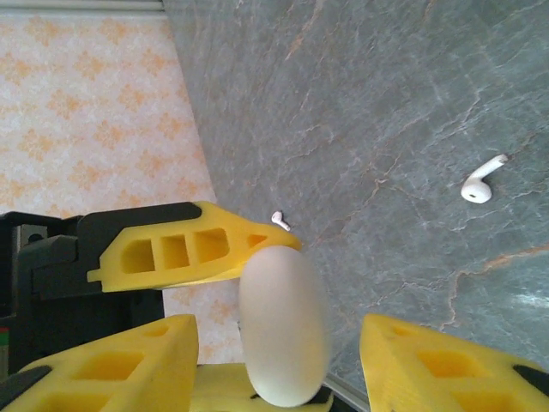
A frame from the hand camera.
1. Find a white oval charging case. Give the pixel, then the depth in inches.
283,330, 3.4 in
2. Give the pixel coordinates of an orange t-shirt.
I don't see any orange t-shirt in this image.
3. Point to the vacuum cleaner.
I don't see any vacuum cleaner in this image.
